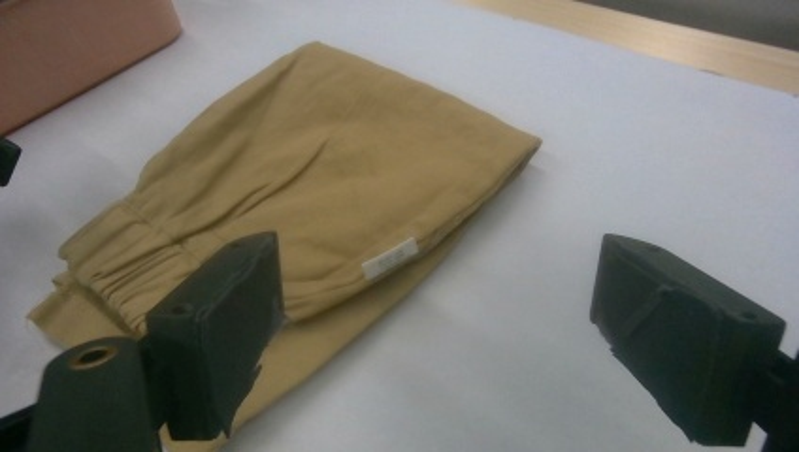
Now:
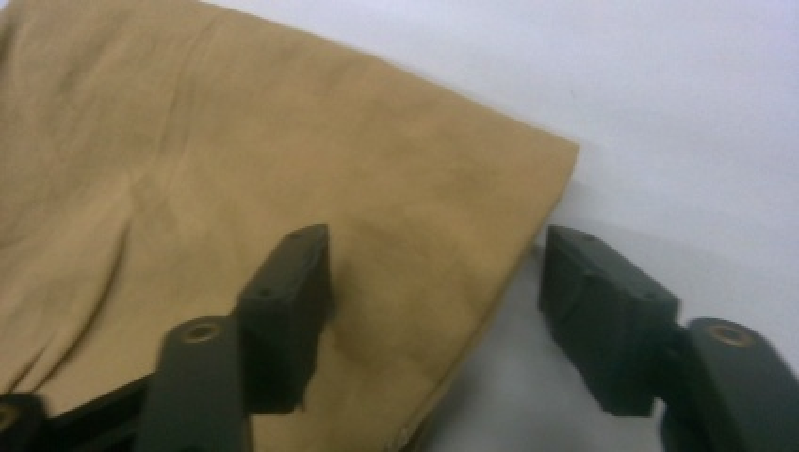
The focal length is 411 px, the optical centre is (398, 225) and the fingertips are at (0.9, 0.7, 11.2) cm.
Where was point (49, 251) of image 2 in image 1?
[280, 149]
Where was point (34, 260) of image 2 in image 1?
[272, 152]
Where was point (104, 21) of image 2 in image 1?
[335, 65]
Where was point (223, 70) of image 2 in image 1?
[385, 92]
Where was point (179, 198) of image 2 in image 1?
[350, 138]
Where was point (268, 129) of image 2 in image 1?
[401, 118]
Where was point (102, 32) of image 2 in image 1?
[333, 69]
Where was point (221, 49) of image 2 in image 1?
[385, 83]
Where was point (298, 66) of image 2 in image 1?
[419, 95]
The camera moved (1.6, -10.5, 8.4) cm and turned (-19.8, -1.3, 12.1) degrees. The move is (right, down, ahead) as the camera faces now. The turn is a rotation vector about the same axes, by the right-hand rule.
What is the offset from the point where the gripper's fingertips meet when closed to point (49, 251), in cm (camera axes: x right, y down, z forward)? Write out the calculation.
Same point in image 1: (280, 149)
Lens distortion: small
With the camera's turn undone = (280, 149) rotated by (19.8, 1.3, -12.1) degrees = (245, 18)
Parallax in y = 18 - 251 = -233 px
Pixels from centre = 18 - 225 = -207 px
Depth = (focal length × move down - pixels from centre × move ahead) / parallax = (411 × (-10.5) - (-207) × 8.4) / (-233) = (-4315.5 - (-1738.8)) / (-233) = -2576.7 / (-233) = 11.1 cm
Right of the camera = (x - centre x) × depth / focal length = (49 - 398) × 11.1 / 411 = -9.4 cm
Down from the camera = (y - centre y) × depth / focal length = (251 - 225) × 11.1 / 411 = 0.7 cm
From the fingertips = (right, down, depth) - fingertips = (-9.4, 0.7, 11.1) - (0.9, 0.7, 11.2) = (-10.3, 0.0, -0.1) cm
If I closed now, would that point be between the fingertips? no
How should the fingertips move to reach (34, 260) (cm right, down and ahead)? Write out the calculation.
Same point in image 1: (272, 152)
Lens distortion: small
With the camera's turn undone = (272, 152) rotated by (19.8, 1.3, -12.1) degrees = (238, 24)
Parallax in y = 24 - 260 = -236 px
Pixels from centre = 24 - 225 = -201 px
Depth = (focal length × move down - pixels from centre × move ahead) / parallax = (411 × (-10.5) - (-201) × 8.4) / (-236) = (-4315.5 - (-1688.4)) / (-236) = -2627.1 / (-236) = 11.1 cm
Right of the camera = (x - centre x) × depth / focal length = (34 - 398) × 11.1 / 411 = -9.8 cm
Down from the camera = (y - centre y) × depth / focal length = (260 - 225) × 11.1 / 411 = 0.9 cm
From the fingertips = (right, down, depth) - fingertips = (-9.8, 0.9, 11.1) - (0.9, 0.7, 11.2) = (-10.7, 0.2, -0.1) cm
If I closed now, would that point be between the fingertips? no
